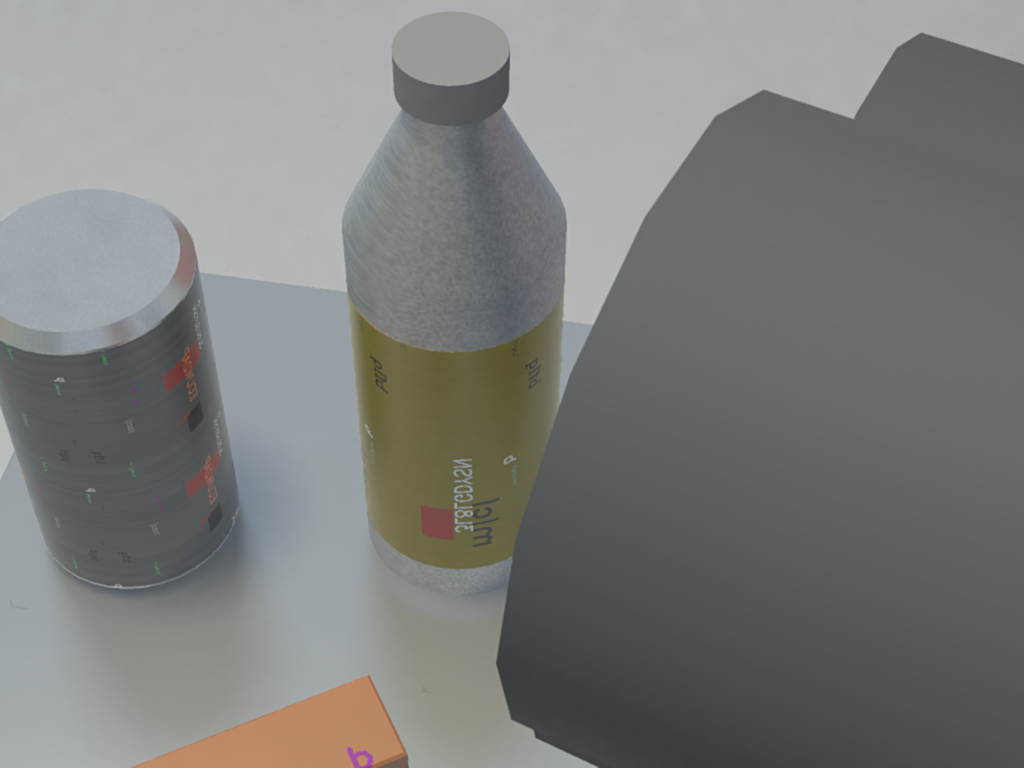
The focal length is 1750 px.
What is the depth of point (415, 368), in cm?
49.1
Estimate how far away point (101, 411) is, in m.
0.502
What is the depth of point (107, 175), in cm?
197.4
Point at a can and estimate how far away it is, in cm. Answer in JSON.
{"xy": [113, 387], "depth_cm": 49.6}
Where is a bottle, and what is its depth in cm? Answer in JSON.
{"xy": [453, 312], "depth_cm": 47.1}
